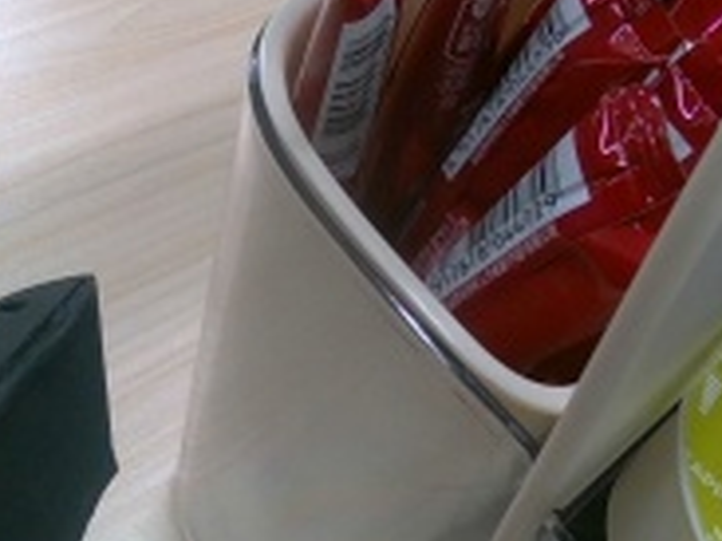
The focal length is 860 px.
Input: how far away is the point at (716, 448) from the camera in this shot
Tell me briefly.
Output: Looks like 122 mm.
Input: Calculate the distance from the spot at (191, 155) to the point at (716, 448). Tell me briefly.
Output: Roughly 209 mm in a straight line.
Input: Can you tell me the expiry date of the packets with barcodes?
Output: No, I can't tell from this.
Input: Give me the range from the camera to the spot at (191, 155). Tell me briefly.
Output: It's 289 mm away.
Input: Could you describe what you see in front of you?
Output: I see an off-white container with rounded corners and a shiny metallic trim line, holding several shiny red packets with barcodes. It stands on a pale wood-grain surface. A dark object is at the left edge, and part of something yellow-green with white lettering shows at the lower right.
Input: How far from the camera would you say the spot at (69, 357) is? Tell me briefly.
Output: I'd estimate 86 mm.
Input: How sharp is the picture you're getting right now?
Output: It's rather soft and slightly blurry, so small print is hard to read.
